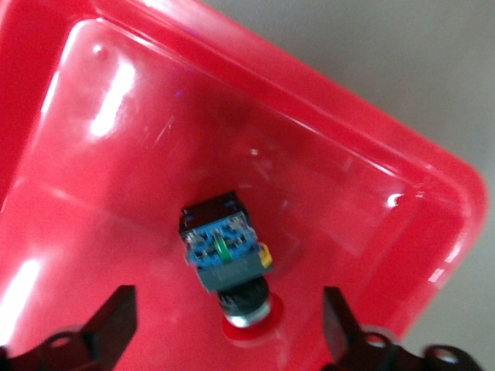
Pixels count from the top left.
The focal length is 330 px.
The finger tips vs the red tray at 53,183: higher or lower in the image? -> The finger tips are lower in the image.
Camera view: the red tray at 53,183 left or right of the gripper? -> Left.
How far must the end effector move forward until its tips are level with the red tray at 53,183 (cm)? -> 0.5 cm in the pointing direction.
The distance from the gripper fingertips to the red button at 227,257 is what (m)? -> Something like 0.020 m.
